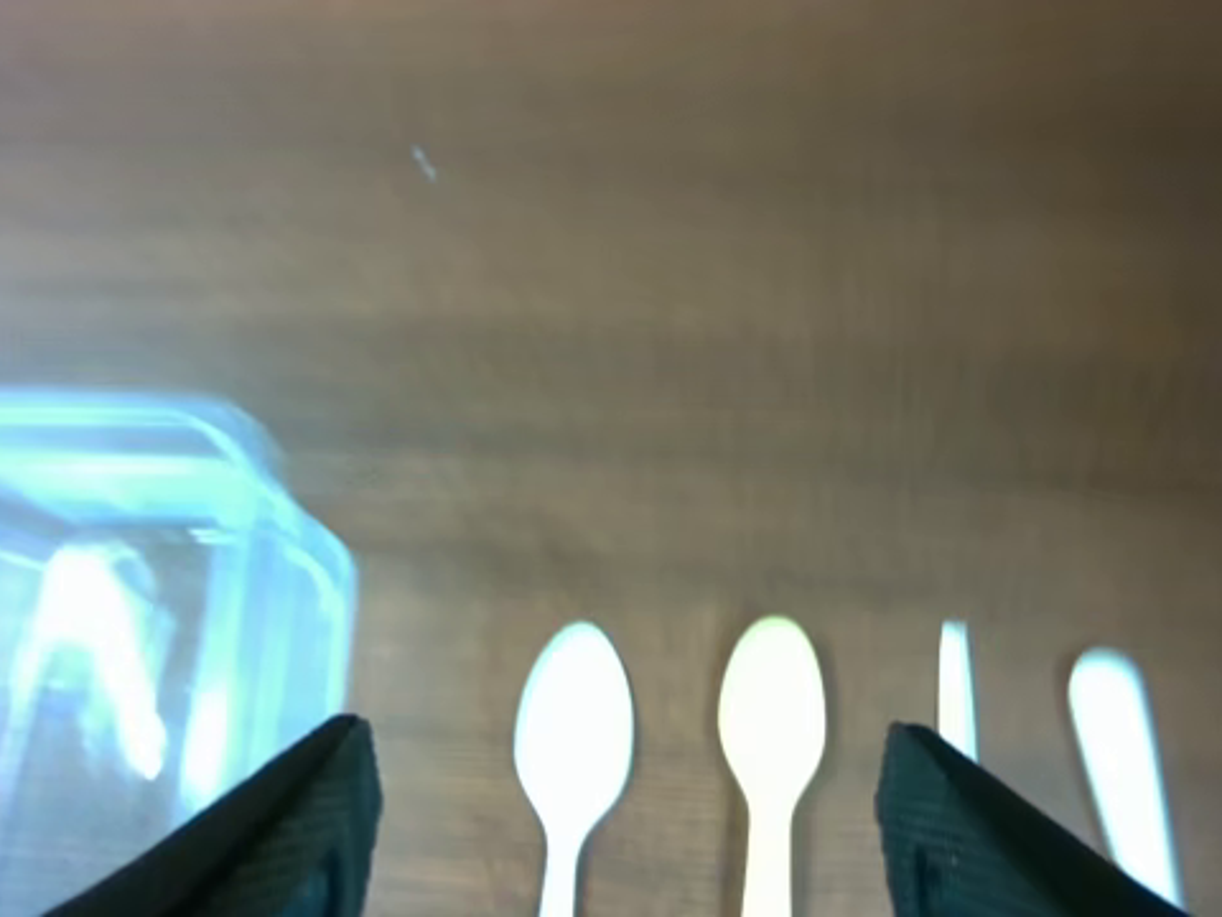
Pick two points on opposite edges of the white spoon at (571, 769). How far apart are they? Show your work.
Real size: about 3.5 cm
Opposite edges: (518, 769), (627, 769)
Size in pixels = 627 - 518 = 109 px
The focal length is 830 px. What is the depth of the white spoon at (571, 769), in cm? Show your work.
Distance from the camera = focal length * real size / size in pixels = 830 * 3.5 / 109 = 26.7 cm
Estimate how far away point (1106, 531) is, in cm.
28.9
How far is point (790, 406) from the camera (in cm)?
30.7
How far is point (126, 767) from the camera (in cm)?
27.1
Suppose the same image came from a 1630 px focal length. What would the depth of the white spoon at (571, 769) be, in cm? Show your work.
Distance from the camera = focal length * real size / size in pixels = 1630 * 3.5 / 109 = 52.3 cm
